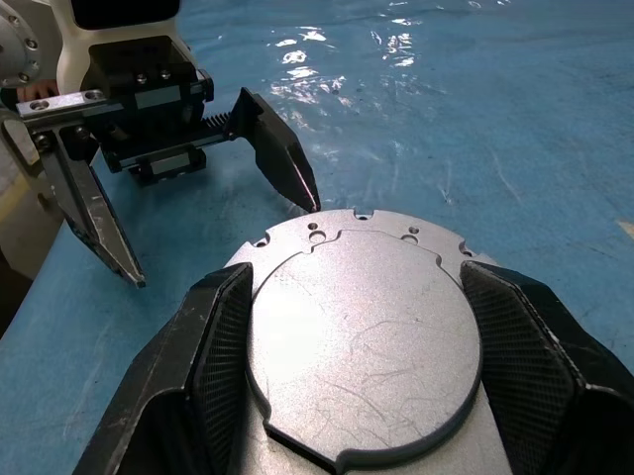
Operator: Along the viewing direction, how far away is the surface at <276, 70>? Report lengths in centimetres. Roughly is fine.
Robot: I'd say 33 cm.
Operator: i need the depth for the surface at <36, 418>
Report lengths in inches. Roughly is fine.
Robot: Roughly 5 in from the viewpoint.
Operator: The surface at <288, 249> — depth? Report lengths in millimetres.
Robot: Somewhere near 110 mm.
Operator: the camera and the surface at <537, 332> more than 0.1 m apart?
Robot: No.
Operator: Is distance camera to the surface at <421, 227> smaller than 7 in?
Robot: Yes.
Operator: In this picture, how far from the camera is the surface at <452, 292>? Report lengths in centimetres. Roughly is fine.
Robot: Estimated at 9 cm.
